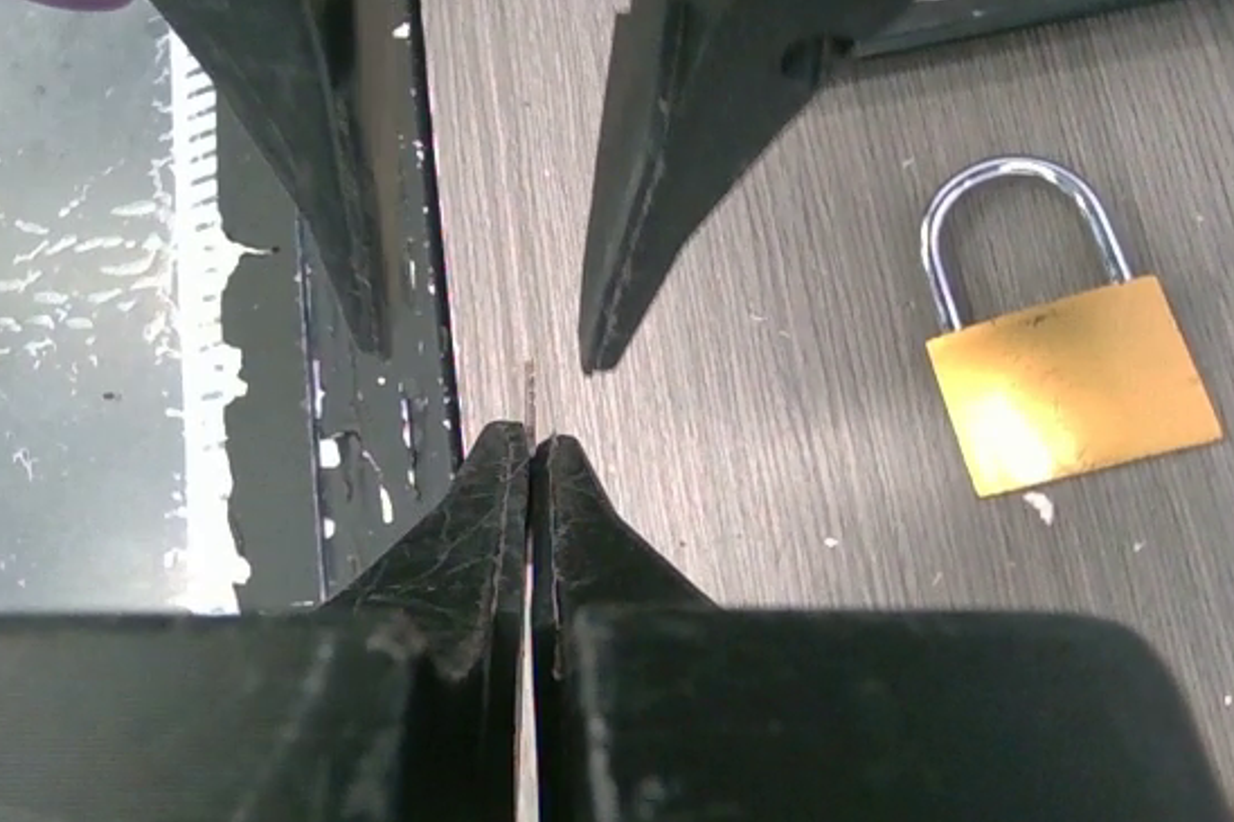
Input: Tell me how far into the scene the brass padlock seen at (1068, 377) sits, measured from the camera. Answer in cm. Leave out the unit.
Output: 27.9
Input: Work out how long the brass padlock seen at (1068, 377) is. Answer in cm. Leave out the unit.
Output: 10.1
